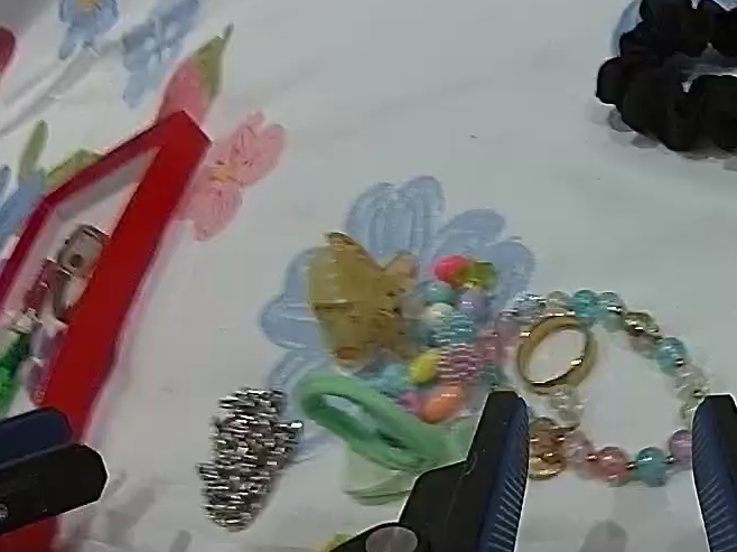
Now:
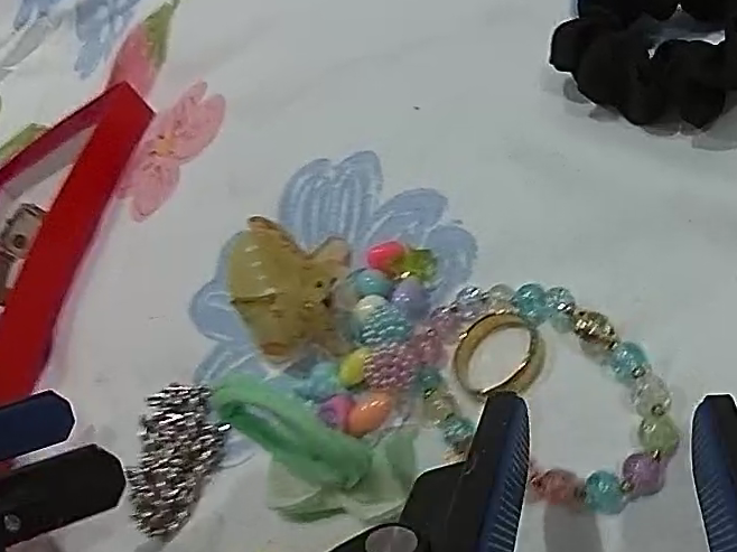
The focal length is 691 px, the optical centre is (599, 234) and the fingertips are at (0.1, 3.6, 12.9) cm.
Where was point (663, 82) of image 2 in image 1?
[698, 114]
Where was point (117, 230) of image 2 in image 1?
[178, 249]
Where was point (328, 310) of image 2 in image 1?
[398, 317]
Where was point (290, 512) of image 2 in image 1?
[366, 495]
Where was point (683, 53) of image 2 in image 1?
[715, 88]
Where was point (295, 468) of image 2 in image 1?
[372, 456]
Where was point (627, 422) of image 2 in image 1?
[670, 406]
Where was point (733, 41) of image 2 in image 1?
out of view
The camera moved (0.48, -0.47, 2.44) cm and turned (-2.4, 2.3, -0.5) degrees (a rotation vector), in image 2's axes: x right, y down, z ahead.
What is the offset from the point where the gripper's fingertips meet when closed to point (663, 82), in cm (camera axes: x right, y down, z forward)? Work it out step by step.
Same point in image 1: (698, 114)
Lens distortion: small
Corrected for the turn = (698, 114) rotated by (2.4, -2.3, 0.5) degrees = (672, 85)
Disparity in x = 672 - 663 = 9 px, too small to triangulate
Depth ≈ 17.6 cm
Right of the camera = (x - centre x) * depth / focal length = (663 - 599) * 17.6 / 691 = 1.6 cm
Down from the camera = (y - centre y) * depth / focal length = (82 - 234) * 17.6 / 691 = -3.9 cm
Offset = (right, down, depth) - fingertips = (1.6, -3.9, 17.6) - (0.1, 3.6, 12.9) = (1.5, -7.5, 4.7) cm
Would closing now pinch that exact spot? no
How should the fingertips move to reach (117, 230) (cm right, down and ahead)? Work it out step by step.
Same point in image 1: (178, 249)
Lens distortion: too large to triangulate
Depth ≈ 26.7 cm
Right of the camera ≈ -22.7 cm
Down from the camera ≈ -0.2 cm
Offset = (right, down, depth) - fingertips = (-22.7, -0.2, 26.7) - (0.1, 3.6, 12.9) = (-22.8, -3.8, 13.8) cm
Would closing now pinch that exact spot? no
